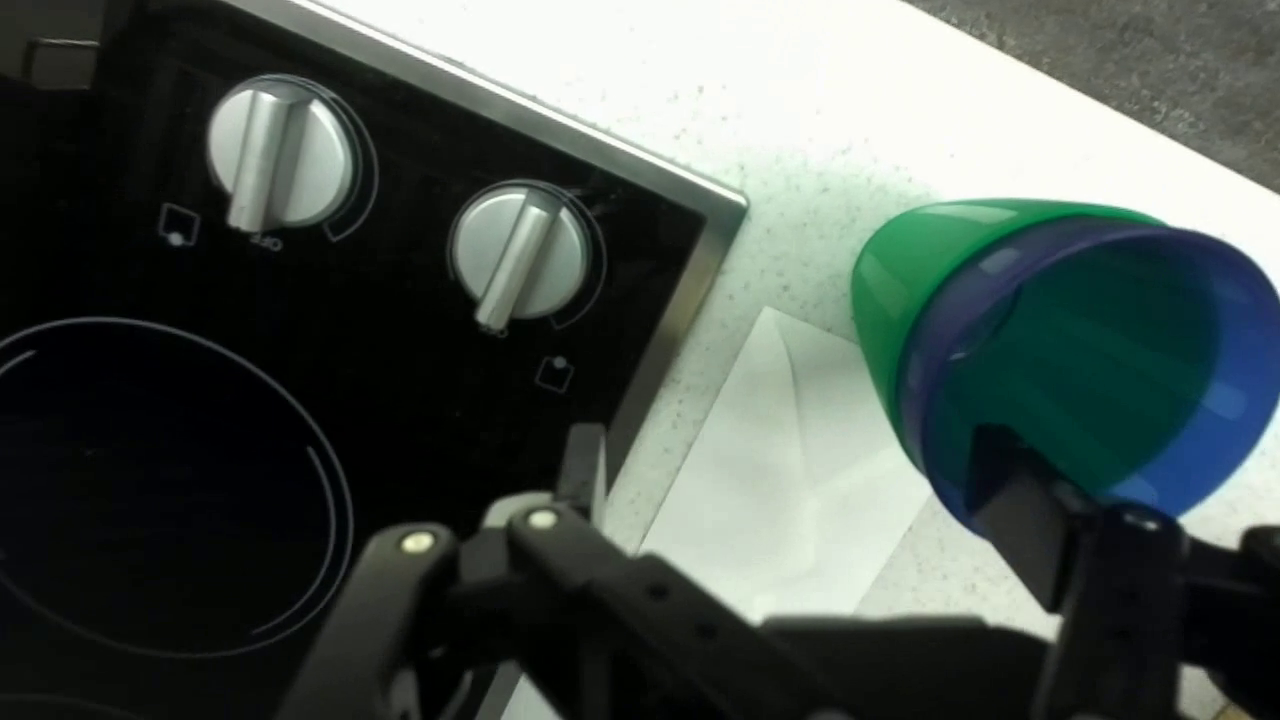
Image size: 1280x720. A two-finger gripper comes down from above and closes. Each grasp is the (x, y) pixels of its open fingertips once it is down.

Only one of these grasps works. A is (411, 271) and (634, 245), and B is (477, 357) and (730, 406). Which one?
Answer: A

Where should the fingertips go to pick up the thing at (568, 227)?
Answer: [[427, 202], [611, 298]]

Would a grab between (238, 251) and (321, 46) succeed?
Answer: Yes

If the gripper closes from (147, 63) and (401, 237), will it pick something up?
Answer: Yes

